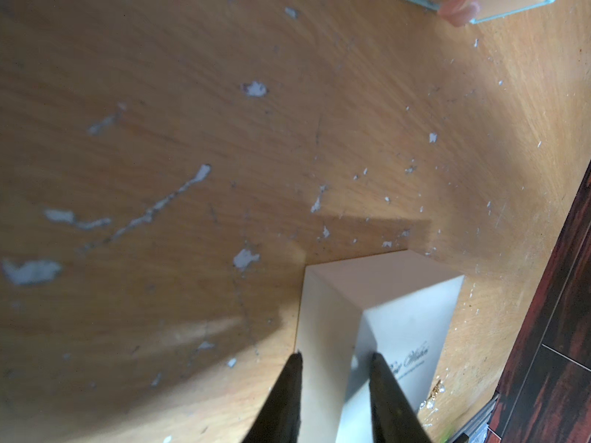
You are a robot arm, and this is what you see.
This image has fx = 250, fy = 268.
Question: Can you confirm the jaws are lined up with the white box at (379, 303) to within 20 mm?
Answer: No

